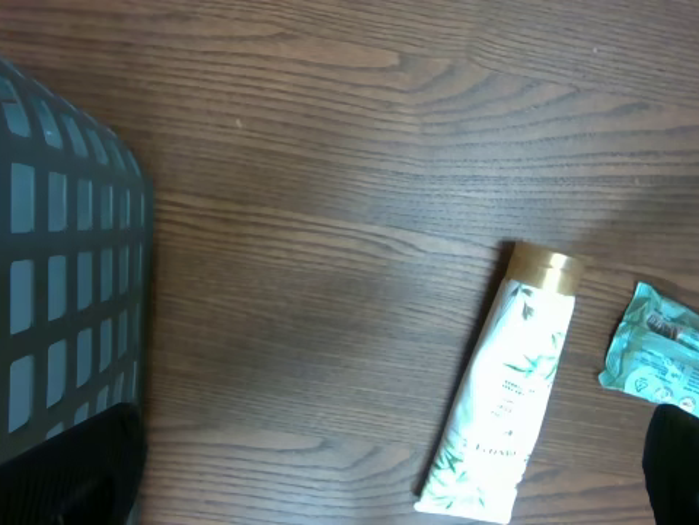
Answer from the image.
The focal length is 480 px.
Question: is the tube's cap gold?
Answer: Yes, the tube has a gold cap.

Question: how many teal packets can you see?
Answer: Just one

Question: Along the gripper's pointing direction, how far is the fingertip plane from the grey plastic basket at <21, 277> (centimetres)? Round it. Leave out the unit.
Answer: 8

Question: Left or right: which way must the jaws travel to line up with the grey plastic basket at <21, 277>?
Answer: left

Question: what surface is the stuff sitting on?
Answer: Brown wood-grain surface

